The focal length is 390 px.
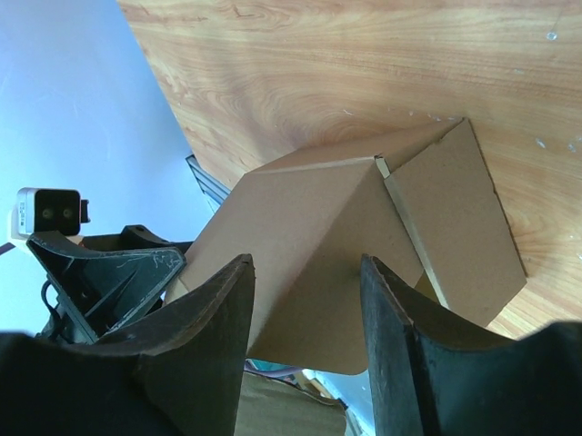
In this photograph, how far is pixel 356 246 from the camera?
5.93 inches

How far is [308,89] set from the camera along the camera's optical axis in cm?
25.9

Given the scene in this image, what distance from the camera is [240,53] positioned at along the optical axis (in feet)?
1.015

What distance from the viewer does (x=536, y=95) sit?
0.136 meters

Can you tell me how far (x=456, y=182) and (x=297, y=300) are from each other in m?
0.085

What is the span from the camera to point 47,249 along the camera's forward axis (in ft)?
0.923

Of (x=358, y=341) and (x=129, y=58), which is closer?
(x=358, y=341)

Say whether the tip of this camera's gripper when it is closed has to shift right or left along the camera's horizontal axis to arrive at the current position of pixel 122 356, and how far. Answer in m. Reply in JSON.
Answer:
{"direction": "left", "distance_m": 0.021}

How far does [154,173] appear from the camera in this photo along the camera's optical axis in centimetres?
70.1

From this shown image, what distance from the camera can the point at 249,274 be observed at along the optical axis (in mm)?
137

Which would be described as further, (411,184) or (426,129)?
(426,129)

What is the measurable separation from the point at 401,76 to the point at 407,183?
0.063 meters

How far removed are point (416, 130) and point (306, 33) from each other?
9.4 cm

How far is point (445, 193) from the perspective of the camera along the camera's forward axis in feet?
0.530

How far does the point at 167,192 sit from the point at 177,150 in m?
0.081

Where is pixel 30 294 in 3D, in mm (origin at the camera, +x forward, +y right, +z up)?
(677, -443, -131)

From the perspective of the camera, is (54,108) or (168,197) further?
(168,197)

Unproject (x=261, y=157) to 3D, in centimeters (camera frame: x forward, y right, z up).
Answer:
(40.6, -3.0, 6.3)

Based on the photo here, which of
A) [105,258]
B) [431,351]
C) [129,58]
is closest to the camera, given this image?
[431,351]

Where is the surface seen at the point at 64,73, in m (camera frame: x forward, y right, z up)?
(0.565, -0.324, 0.208)

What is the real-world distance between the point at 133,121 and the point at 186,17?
331 millimetres

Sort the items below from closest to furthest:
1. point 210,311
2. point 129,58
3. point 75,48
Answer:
point 210,311, point 75,48, point 129,58

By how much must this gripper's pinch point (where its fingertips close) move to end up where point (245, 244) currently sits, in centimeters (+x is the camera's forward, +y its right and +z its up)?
(5.0, -2.3, 0.4)

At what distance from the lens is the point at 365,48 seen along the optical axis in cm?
19.4

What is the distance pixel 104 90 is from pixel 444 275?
601 millimetres

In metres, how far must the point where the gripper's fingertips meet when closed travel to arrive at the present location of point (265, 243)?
0.033

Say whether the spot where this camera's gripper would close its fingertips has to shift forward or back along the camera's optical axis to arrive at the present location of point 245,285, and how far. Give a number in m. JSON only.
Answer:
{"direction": "back", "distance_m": 0.019}
